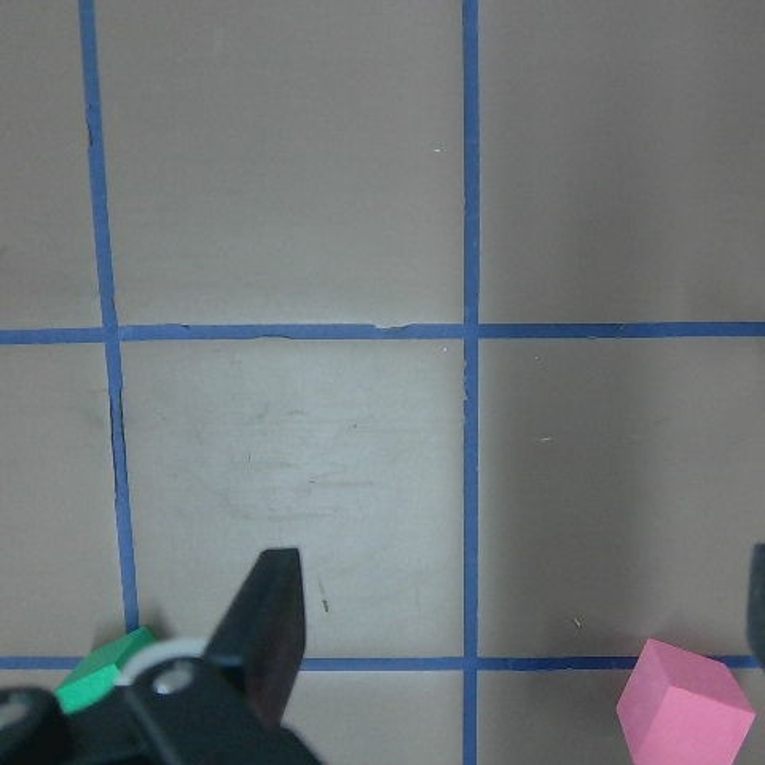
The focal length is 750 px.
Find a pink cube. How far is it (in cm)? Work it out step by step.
Location: (687, 713)
Endpoints: (624, 694), (745, 736)
Apparent span = √((745 - 624)² + (736 - 694)²) = 128 px
True span ≈ 8.4 cm
Depth = focal length × true span / apparent span = 750 × 8.4 / 128 = 49.2 cm
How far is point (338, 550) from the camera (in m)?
0.517
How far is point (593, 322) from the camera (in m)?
0.491
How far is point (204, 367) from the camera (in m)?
0.496
